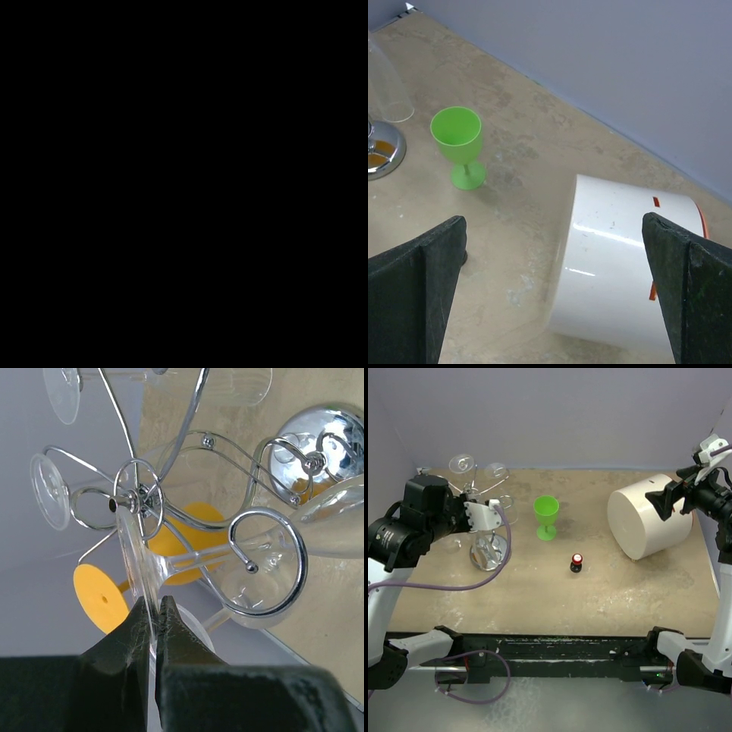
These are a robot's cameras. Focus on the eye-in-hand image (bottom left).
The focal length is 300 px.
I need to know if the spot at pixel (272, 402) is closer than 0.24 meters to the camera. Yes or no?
no
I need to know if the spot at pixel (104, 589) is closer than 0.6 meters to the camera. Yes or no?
yes
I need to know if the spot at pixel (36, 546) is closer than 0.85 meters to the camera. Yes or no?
yes
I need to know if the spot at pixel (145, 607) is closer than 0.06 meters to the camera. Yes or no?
no
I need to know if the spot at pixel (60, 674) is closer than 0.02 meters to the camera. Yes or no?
no
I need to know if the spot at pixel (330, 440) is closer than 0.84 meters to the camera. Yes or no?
yes
